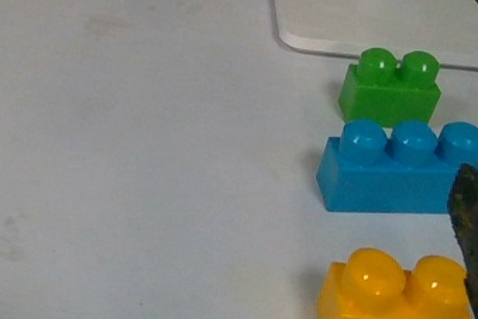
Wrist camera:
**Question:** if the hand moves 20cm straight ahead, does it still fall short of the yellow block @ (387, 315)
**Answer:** no

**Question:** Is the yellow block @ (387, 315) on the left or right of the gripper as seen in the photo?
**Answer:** Right for the yellow block @ (387, 315).

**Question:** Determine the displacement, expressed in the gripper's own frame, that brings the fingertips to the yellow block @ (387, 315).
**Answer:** The gripper should go 9.4cm to the right, 15.6cm down and 8.8cm forward.

